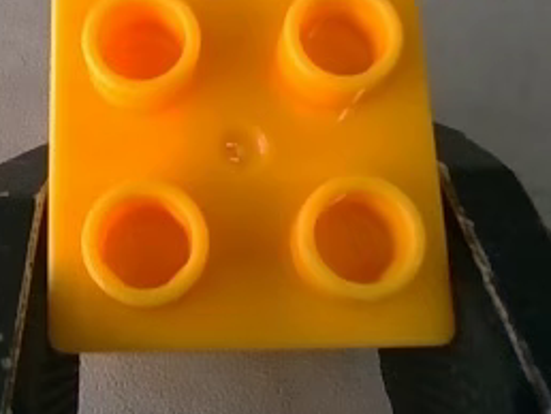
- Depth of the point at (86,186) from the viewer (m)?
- 0.073m
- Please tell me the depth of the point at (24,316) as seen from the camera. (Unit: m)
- 0.066m
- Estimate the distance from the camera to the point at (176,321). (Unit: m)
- 0.071m
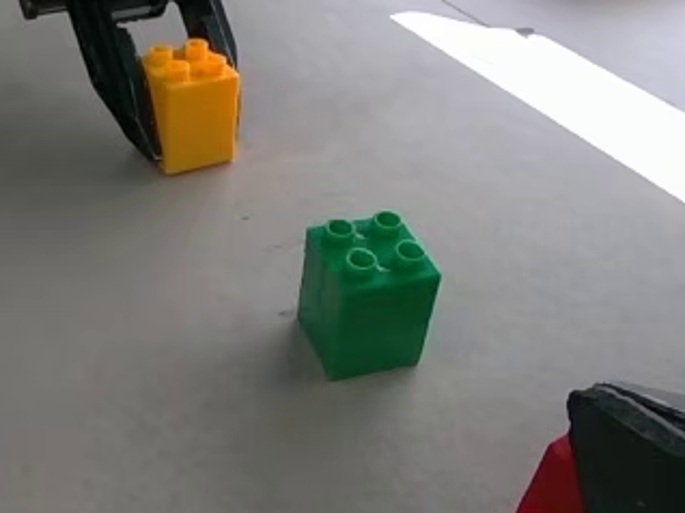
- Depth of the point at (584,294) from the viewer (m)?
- 0.309m
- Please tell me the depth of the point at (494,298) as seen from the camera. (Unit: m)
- 0.302m
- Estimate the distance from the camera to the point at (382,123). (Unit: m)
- 0.382m
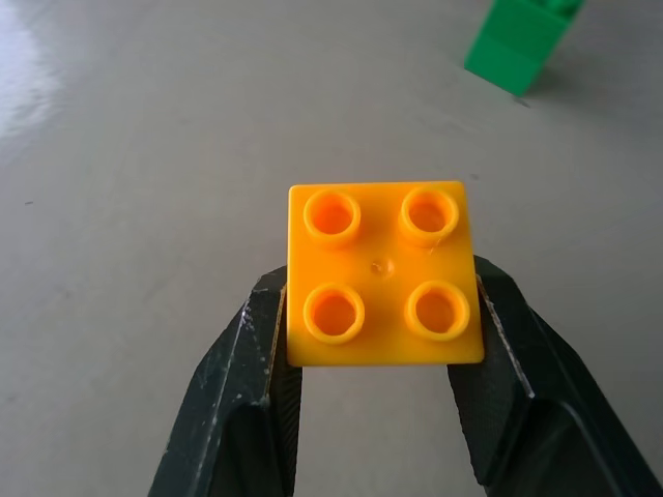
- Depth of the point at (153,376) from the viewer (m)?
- 0.112m
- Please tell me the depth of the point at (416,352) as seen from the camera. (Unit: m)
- 0.070m
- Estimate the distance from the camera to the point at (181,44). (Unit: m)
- 0.169m
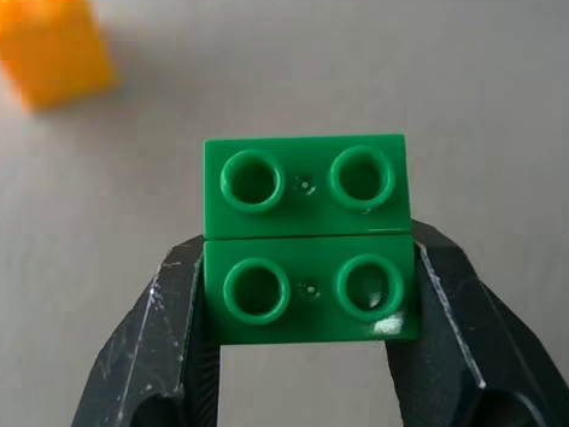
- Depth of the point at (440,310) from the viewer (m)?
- 0.069m
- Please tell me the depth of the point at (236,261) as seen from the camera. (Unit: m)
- 0.077m
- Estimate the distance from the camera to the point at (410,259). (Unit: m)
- 0.078m
